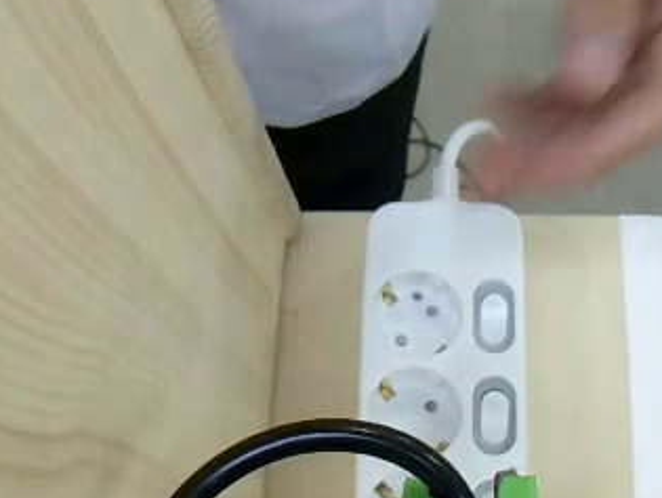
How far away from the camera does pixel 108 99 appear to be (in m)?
0.17

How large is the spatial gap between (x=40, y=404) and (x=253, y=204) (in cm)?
17.4

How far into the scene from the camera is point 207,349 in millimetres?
255

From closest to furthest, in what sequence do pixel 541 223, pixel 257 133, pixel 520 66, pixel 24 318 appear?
pixel 24 318, pixel 257 133, pixel 541 223, pixel 520 66

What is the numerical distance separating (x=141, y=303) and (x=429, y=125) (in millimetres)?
1290

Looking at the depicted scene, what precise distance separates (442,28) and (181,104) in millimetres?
1401

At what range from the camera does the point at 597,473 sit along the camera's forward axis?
1.025 feet

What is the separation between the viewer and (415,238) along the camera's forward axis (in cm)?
32.5

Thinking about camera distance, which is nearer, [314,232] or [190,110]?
[190,110]

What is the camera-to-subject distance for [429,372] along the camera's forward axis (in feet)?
1.00

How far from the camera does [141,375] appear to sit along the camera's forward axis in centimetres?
20.1

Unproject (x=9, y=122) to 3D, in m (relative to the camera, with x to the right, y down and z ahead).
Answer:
(-0.060, -0.024, 0.133)

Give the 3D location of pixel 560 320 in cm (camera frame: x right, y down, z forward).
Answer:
(10.6, 3.3, 34.1)

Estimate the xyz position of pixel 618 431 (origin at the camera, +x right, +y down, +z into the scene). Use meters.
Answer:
(0.129, 0.082, 0.318)

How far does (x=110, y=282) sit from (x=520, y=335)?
7.09 inches

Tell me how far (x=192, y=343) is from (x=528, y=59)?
1380 mm

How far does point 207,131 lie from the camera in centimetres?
24.9

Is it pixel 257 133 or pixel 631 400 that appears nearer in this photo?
pixel 257 133

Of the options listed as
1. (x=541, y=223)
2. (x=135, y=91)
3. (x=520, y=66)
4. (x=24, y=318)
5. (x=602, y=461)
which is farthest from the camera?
(x=520, y=66)

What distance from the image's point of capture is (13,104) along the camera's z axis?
0.440 feet

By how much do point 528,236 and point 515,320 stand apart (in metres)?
0.07

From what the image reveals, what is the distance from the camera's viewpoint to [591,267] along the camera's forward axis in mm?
348
